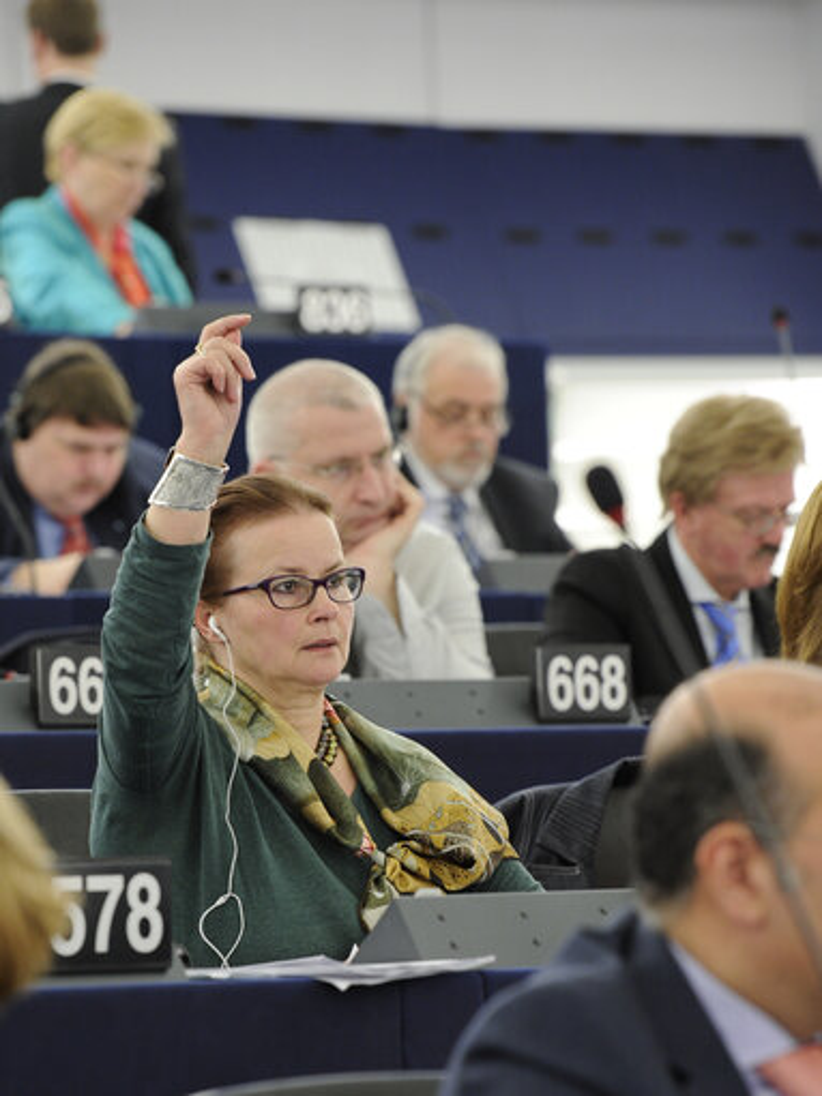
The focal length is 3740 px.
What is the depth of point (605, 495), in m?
6.563
